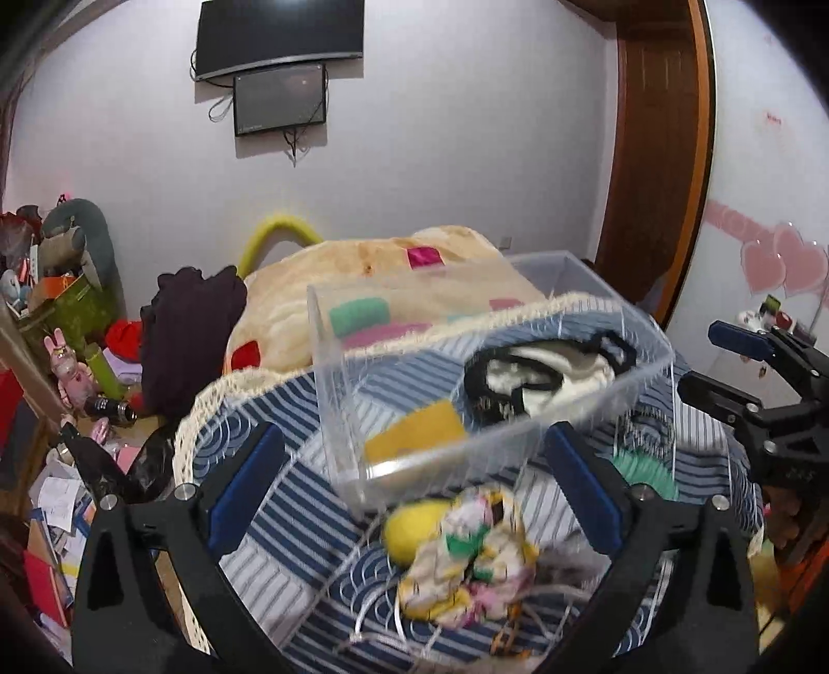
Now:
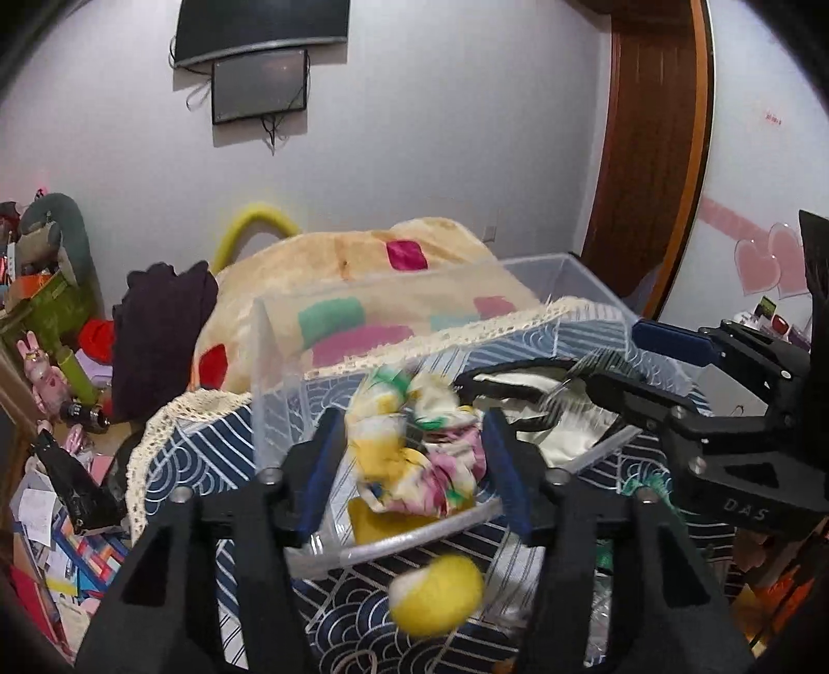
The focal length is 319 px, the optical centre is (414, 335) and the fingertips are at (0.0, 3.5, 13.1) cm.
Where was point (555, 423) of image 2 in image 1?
[558, 388]
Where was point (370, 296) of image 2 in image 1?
[395, 296]
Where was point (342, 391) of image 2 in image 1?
[376, 367]
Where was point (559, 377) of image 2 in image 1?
[562, 351]
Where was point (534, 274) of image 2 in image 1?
[539, 272]
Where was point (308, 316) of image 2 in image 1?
[339, 313]
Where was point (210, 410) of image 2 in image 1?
[255, 387]
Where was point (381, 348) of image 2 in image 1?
[408, 336]
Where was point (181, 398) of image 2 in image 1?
[229, 377]
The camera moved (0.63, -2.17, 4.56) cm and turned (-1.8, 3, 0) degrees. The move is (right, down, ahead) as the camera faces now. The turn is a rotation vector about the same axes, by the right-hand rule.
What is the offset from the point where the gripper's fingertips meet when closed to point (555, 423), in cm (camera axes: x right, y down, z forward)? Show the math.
Same point in image 1: (558, 388)
Lens distortion: too large to triangulate
Estimated depth ≈ 19.6 cm
Right of the camera ≈ 9.6 cm
Down from the camera ≈ 6.0 cm
Offset = (right, down, depth) − fingertips = (9.6, 6.0, 19.6) − (0.0, 3.5, 13.1) = (9.6, 2.5, 6.5) cm
Between the fingers? no
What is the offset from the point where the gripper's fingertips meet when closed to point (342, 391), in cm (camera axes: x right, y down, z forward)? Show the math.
Same point in image 1: (376, 367)
Lens distortion: small
Without the rotation = (376, 367) rotated by (1.8, -3, 0) degrees = (359, 357)
Disparity in y = 357 − 391 = -34 px
Pixels from centre = 357 − 335 = 22 px
Depth = (focal length × move down − pixels from centre × move ahead) / disparity = (319 × (-2.17) − 22 × 4.56) / (-34) = (-692.23 − 100.32) / (-34) = -792.55 / (-34) = 23.3 cm
Right of the camera ≈ -5.5 cm
Down from the camera ≈ 4.2 cm
Offset = (right, down, depth) − fingertips = (-5.5, 4.2, 23.3) − (0.0, 3.5, 13.1) = (-5.5, 0.7, 10.2) cm
Between the fingers? no
